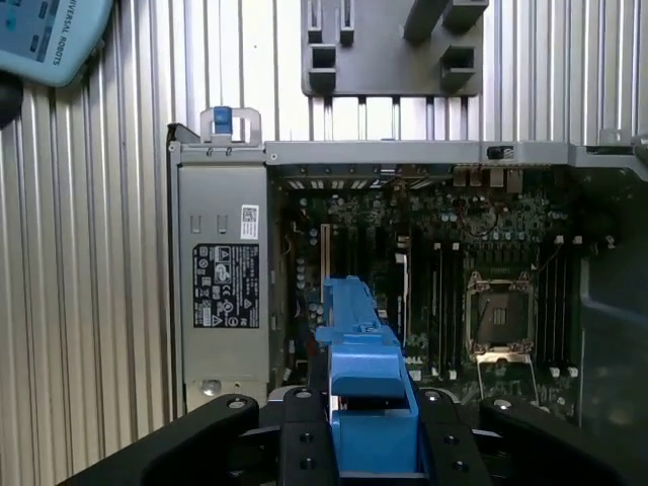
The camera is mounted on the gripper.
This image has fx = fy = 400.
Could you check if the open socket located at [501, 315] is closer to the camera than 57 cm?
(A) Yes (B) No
A
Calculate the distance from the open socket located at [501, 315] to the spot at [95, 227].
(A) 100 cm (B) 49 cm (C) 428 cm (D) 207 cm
B
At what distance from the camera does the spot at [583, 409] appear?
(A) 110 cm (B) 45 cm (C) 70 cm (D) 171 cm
B
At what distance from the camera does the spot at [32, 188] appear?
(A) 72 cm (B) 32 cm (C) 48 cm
C
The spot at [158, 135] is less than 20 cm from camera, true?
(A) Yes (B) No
B
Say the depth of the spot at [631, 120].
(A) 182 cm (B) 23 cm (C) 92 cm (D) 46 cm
D
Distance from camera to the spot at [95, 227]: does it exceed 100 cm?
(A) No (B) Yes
A
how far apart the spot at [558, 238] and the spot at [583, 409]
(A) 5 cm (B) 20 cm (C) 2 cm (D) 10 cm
B
